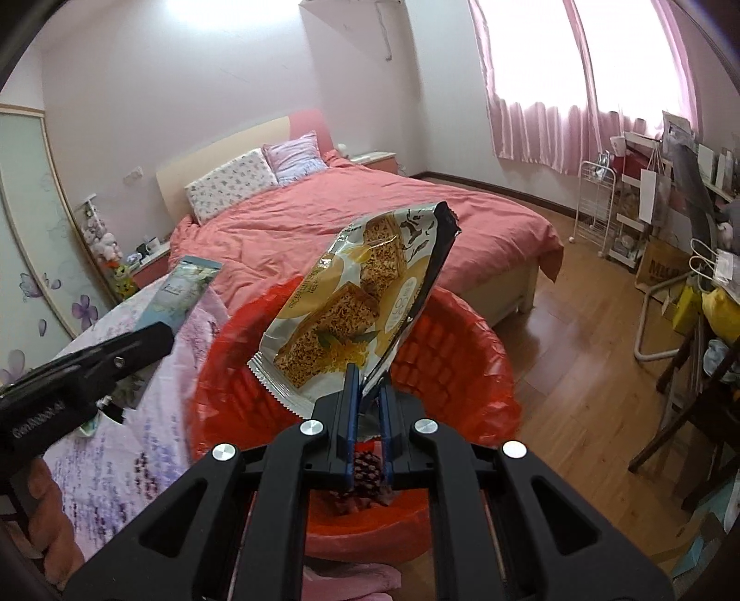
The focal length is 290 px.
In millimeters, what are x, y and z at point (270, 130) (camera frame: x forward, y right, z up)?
(1892, -790, 1379)

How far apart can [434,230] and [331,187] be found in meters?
1.643

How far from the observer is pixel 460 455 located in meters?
0.064

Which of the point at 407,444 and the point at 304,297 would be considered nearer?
the point at 407,444

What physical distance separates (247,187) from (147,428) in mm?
2013

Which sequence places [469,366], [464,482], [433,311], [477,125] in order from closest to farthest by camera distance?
1. [464,482]
2. [469,366]
3. [433,311]
4. [477,125]

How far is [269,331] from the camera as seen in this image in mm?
149

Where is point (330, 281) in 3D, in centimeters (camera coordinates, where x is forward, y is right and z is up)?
(14.9, -2.0, 1.1)

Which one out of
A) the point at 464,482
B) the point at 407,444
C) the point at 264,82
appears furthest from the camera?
the point at 264,82

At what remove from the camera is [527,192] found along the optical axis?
6.645 feet

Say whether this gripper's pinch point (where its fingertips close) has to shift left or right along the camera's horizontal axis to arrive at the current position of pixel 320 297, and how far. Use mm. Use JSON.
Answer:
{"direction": "left", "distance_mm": 26}

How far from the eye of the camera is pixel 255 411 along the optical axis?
284 mm

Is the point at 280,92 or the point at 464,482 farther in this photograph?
the point at 280,92

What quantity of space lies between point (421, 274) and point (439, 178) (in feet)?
10.191

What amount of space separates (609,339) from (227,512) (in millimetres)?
1391

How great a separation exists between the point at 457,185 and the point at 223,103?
232.1 centimetres

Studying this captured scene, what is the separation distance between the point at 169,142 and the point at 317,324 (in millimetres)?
2421

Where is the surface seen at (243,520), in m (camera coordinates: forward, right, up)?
(0.053, -0.033, -0.057)

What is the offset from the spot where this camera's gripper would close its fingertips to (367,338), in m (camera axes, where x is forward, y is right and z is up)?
(0.004, -0.002, 0.020)

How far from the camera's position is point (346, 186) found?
156.2cm

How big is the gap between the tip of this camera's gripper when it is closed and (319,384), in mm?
25

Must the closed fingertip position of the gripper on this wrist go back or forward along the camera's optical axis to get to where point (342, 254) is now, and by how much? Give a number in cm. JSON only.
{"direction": "forward", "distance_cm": 3.1}

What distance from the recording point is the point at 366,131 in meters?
2.378

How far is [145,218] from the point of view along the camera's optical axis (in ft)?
5.581

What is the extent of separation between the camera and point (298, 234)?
1.140 metres

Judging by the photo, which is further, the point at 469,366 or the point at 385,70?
the point at 385,70

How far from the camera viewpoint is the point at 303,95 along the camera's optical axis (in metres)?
1.929
